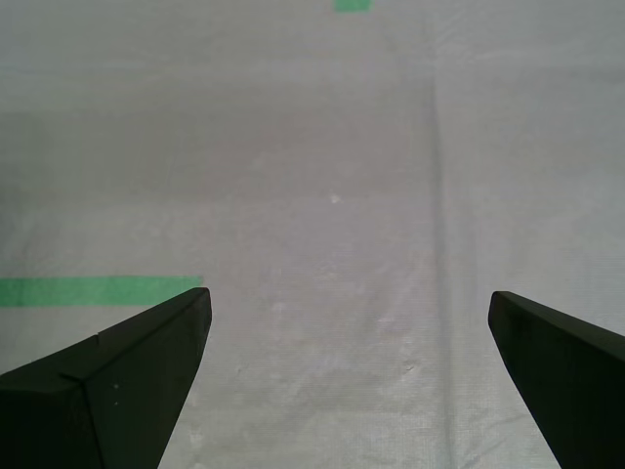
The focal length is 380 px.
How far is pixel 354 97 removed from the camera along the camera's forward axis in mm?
269

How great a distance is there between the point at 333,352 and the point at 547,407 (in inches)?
6.83

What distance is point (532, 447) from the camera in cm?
24.3

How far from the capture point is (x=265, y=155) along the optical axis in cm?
26.2

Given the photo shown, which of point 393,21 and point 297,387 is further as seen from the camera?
point 393,21

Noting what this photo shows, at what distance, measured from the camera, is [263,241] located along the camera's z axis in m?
0.255

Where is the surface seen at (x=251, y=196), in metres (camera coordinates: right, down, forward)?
(-0.047, -0.027, 0.259)

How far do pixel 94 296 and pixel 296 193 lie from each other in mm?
151

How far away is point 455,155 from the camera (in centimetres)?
26.6

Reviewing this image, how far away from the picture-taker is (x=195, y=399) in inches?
9.50

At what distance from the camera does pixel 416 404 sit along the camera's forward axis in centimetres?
24.4

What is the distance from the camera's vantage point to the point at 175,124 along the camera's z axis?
0.863 ft

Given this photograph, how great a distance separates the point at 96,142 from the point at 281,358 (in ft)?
0.644

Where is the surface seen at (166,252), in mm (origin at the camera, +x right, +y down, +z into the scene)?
(-103, 11, 253)

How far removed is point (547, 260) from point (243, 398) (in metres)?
0.226

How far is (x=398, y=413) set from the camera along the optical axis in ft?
0.797

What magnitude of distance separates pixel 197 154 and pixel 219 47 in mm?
82

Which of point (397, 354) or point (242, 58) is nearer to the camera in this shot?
point (397, 354)

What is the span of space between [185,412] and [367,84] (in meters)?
0.255

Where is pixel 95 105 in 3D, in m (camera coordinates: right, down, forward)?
(-0.159, -0.093, 0.264)
